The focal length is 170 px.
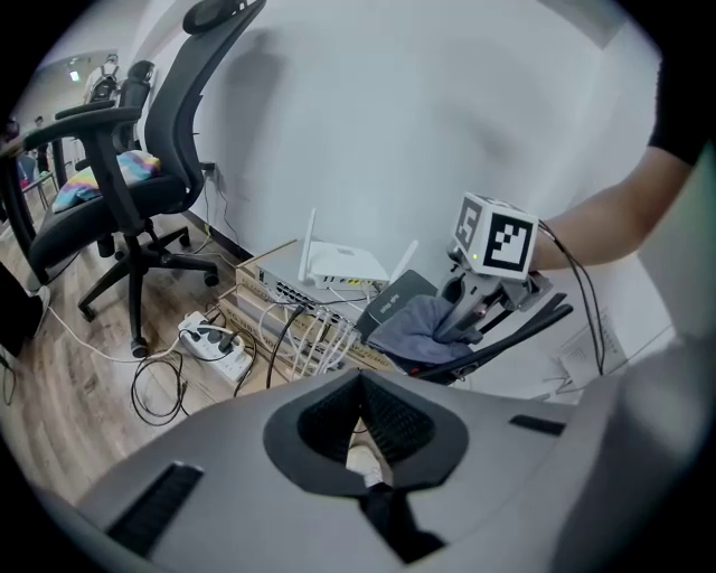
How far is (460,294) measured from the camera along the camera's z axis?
0.228 meters

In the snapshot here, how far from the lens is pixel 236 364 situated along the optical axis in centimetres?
34.6

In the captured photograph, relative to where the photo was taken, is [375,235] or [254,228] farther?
[254,228]

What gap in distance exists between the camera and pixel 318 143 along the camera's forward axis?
1.244 ft

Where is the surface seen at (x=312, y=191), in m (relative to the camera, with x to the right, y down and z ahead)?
(-0.136, -0.283, 0.462)

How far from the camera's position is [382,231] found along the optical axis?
0.457 metres

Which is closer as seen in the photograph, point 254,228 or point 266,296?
point 266,296

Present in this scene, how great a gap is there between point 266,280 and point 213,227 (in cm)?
79.8

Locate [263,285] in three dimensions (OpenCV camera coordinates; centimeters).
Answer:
(-19.1, 0.1, 31.6)

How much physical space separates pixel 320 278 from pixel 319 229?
11.38 inches

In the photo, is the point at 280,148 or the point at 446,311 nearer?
the point at 446,311

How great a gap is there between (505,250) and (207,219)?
117.4cm

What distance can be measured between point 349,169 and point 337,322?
15.28 inches

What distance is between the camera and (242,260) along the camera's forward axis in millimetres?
750

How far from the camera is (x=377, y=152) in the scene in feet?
1.153

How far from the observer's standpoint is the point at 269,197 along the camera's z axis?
1.704 feet

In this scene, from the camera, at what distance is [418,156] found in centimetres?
32.5

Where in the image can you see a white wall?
(425, 101)
